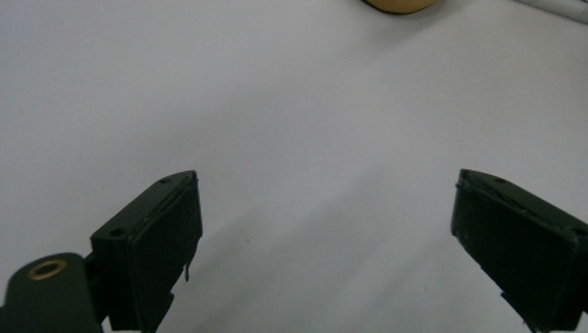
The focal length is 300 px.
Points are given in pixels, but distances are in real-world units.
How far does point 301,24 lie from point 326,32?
18 mm

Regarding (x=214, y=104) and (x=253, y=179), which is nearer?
(x=253, y=179)

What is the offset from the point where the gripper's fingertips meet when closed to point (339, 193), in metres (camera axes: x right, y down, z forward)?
(0.011, 0.005, 0.023)

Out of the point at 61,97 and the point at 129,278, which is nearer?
the point at 129,278

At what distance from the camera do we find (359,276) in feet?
0.388

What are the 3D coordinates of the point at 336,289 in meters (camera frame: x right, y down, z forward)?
(0.016, 0.047, 0.115)

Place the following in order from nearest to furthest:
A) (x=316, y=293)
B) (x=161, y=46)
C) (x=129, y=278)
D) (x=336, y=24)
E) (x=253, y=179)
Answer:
(x=129, y=278), (x=316, y=293), (x=253, y=179), (x=161, y=46), (x=336, y=24)

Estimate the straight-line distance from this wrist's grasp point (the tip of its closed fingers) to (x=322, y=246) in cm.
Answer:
2.7

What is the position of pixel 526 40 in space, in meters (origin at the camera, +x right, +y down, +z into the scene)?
(0.162, -0.088, 0.209)

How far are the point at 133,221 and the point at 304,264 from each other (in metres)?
0.072

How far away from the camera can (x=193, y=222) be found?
0.086m

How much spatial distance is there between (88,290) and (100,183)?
91mm

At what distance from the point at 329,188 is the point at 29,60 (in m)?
0.178

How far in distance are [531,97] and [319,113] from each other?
0.428 ft

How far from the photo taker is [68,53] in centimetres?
17.0

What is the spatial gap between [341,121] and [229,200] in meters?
0.071

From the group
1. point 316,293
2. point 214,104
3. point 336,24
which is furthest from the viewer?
point 336,24

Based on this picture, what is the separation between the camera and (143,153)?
5.52 inches

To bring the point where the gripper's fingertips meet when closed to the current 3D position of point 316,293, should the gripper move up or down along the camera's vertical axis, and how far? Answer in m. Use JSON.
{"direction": "down", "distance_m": 0.041}

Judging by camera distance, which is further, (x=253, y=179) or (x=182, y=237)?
(x=253, y=179)

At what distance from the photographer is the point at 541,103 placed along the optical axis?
0.177 meters

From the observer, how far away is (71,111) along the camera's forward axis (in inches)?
5.89

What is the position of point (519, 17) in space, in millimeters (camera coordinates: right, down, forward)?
(168, -112, 224)

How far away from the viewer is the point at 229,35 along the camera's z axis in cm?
18.8

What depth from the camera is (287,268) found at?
118mm

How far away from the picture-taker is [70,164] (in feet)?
0.442

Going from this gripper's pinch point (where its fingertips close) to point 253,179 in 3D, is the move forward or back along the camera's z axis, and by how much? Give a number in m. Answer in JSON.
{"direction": "forward", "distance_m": 0.024}
